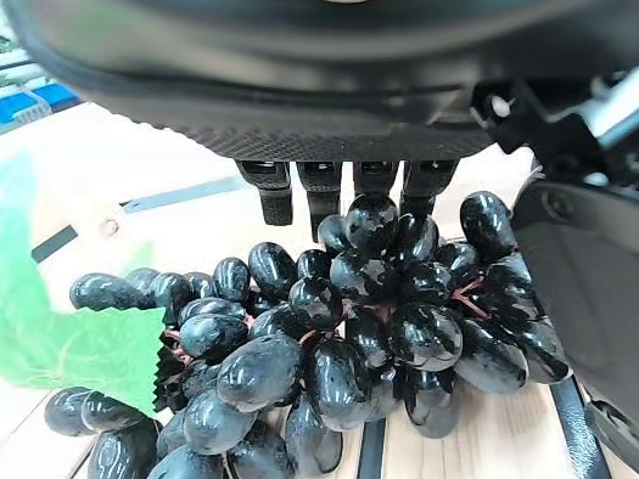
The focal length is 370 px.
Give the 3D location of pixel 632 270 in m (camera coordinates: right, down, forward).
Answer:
(0.052, 0.005, 0.058)

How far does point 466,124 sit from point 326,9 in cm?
3.1

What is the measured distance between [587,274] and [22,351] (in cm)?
16.5

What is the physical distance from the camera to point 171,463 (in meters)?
0.101

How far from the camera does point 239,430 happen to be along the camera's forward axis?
9.9 centimetres

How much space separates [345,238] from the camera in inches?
5.75

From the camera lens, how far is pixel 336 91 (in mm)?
58

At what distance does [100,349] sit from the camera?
0.405 ft

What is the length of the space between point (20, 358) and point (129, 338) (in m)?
0.041

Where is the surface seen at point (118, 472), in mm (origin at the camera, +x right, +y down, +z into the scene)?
(-60, 69, 108)

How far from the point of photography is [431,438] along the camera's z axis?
0.114m

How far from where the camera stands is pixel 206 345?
118 mm

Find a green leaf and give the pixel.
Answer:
(29, 296)

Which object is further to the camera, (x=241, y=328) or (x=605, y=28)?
(x=241, y=328)

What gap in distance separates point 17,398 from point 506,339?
8.73 inches

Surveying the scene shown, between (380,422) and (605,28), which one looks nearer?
(605,28)

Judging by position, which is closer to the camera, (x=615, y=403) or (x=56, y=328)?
(x=615, y=403)

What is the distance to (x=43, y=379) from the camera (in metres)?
0.130
